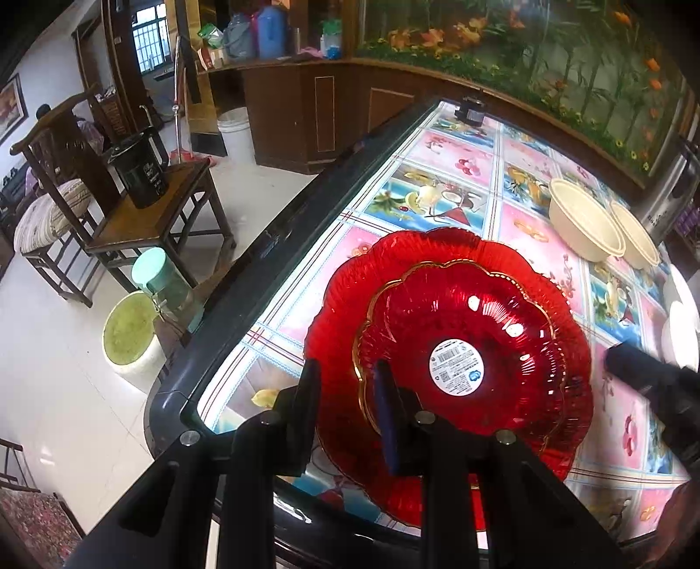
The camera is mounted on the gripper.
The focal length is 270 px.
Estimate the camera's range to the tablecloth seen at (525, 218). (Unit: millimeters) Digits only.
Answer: 278
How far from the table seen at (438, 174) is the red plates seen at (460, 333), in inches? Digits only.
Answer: 8.9
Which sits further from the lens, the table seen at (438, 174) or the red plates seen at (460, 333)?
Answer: table
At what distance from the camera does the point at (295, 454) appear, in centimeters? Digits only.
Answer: 6.9
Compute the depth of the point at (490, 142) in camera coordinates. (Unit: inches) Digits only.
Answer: 15.6
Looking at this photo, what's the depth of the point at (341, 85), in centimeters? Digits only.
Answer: 107.6
